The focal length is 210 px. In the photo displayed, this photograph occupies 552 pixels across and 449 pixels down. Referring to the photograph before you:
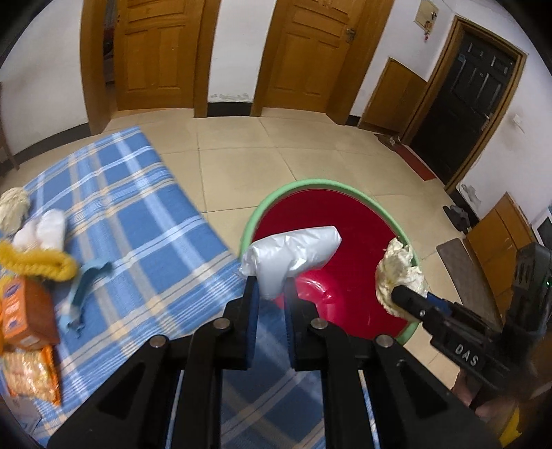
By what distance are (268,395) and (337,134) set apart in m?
1.939

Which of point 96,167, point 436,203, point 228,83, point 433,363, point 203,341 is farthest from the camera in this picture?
point 436,203

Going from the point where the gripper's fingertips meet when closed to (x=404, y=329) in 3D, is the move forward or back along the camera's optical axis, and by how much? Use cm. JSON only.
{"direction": "forward", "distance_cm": 4.9}

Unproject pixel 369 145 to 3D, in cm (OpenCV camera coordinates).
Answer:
(89.6, -77.8, 174.3)

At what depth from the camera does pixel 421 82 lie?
149.8 centimetres

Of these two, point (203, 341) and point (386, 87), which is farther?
point (386, 87)

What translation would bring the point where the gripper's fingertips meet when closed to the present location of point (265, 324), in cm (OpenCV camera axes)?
(-0.6, 3.5, 1.3)

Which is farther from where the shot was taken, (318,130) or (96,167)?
(318,130)

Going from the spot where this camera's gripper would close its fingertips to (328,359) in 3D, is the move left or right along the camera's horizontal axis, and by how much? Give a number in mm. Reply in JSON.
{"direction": "right", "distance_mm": 18}

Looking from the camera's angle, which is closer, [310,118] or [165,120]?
[165,120]

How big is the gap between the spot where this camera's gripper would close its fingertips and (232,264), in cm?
5.0

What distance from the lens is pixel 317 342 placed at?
71 millimetres

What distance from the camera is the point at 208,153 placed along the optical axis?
114.7 centimetres

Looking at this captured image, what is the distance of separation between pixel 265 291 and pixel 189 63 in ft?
5.799

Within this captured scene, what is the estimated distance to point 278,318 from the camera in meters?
0.149

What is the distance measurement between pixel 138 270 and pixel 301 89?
6.792ft

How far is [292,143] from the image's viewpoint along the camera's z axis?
1402 mm

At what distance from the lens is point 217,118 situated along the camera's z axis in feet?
4.687

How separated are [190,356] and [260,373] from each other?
86mm

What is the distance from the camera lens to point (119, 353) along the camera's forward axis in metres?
0.102

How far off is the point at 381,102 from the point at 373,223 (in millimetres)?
2145

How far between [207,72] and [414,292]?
1.617 metres

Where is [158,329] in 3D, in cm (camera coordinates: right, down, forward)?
(-8.2, 7.2, 12.3)

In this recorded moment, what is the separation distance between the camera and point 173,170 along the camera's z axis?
1.011m

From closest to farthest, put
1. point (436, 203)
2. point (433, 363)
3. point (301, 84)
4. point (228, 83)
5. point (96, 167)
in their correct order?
point (96, 167)
point (433, 363)
point (228, 83)
point (436, 203)
point (301, 84)

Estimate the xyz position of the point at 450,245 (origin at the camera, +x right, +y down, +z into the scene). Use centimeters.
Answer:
(129.8, 12.6, 115.4)

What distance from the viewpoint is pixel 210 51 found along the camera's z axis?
100.9cm
